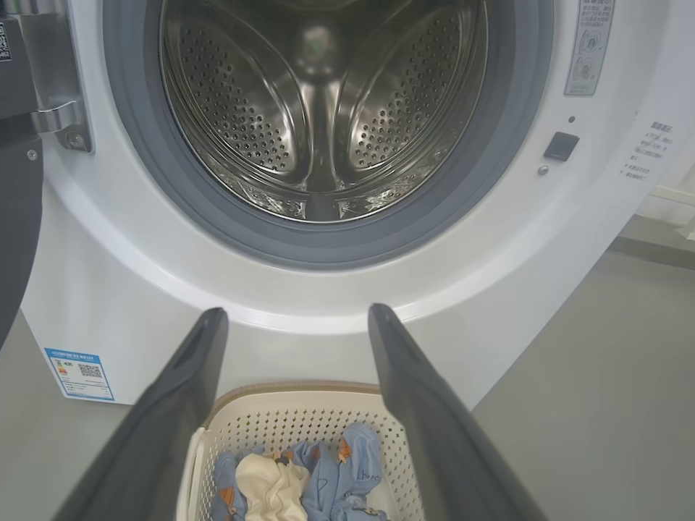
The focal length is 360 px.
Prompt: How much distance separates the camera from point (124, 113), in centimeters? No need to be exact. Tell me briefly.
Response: Looking through the camera, point (124, 113) is about 25 cm away.

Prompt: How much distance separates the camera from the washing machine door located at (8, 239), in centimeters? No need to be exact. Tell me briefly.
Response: Looking through the camera, the washing machine door located at (8, 239) is about 21 cm away.

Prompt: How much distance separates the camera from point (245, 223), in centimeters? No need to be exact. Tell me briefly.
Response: Looking through the camera, point (245, 223) is about 33 cm away.

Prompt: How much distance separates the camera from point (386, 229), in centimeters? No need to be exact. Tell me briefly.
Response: Looking through the camera, point (386, 229) is about 36 cm away.

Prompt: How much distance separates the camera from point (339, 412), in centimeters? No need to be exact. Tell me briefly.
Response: Looking through the camera, point (339, 412) is about 48 cm away.

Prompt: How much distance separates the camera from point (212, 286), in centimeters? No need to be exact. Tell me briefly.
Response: Looking through the camera, point (212, 286) is about 36 cm away.

